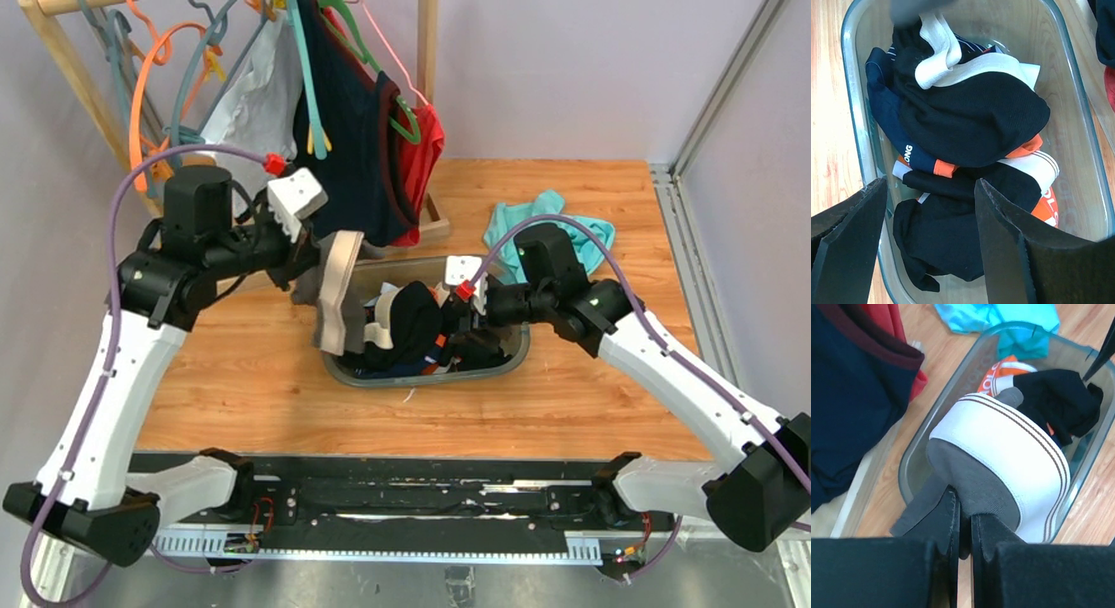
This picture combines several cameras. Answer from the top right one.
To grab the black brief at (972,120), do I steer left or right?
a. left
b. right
b
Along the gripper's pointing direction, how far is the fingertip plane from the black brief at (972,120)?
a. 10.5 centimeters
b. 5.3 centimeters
a
